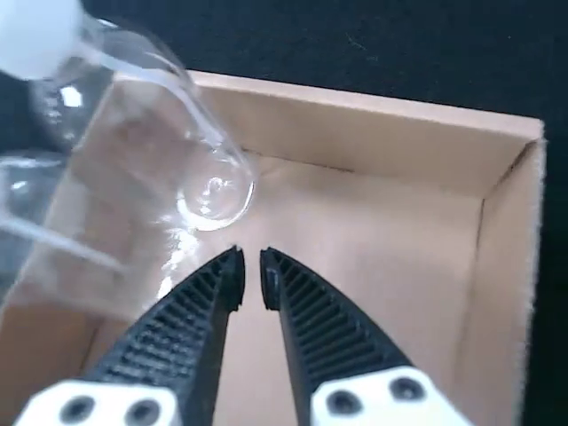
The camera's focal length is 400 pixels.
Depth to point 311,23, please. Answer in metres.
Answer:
Close to 0.206 metres.
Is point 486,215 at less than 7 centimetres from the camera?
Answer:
no
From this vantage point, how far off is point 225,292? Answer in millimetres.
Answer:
I'd estimate 118 millimetres.
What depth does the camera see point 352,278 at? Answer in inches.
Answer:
The camera is 6.5 inches from point 352,278.
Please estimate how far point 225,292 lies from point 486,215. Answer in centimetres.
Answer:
Roughly 10.6 centimetres in a straight line.
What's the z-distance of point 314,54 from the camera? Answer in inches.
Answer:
7.9 inches or so.
